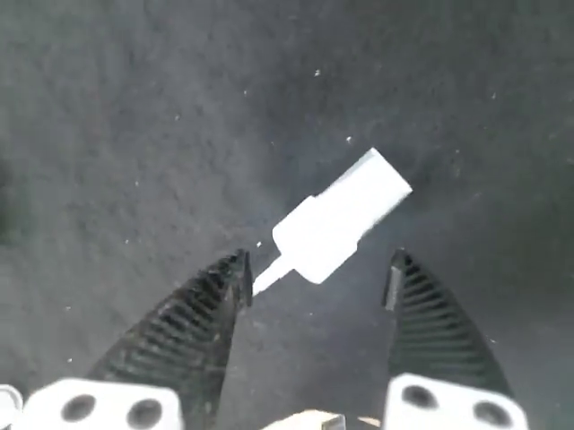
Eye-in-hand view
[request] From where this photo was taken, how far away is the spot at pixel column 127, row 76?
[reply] 124 mm.
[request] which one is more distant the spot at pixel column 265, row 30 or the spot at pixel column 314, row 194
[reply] The spot at pixel column 314, row 194.
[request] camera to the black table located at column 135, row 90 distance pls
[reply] 126 mm.
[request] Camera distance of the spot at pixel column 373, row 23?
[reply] 116 mm.
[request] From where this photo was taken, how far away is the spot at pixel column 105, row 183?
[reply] 139 mm.
